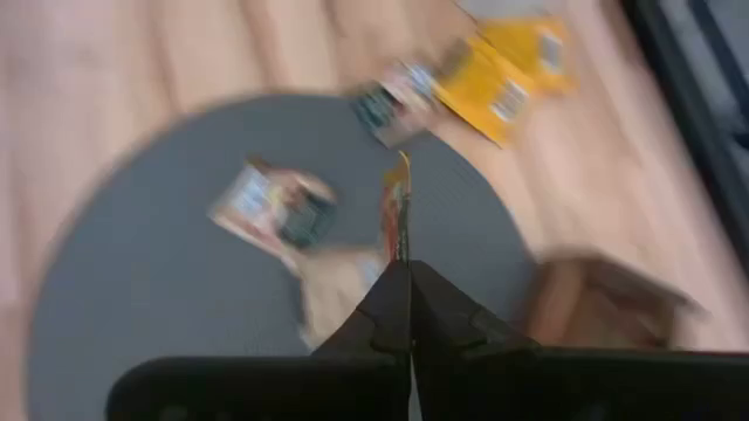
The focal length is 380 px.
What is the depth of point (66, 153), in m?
0.299
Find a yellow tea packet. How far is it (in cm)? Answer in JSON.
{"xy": [485, 88], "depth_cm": 29.9}
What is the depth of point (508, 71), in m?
0.302
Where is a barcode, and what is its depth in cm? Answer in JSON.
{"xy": [508, 105], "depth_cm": 29.8}
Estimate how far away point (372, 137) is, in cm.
30.0
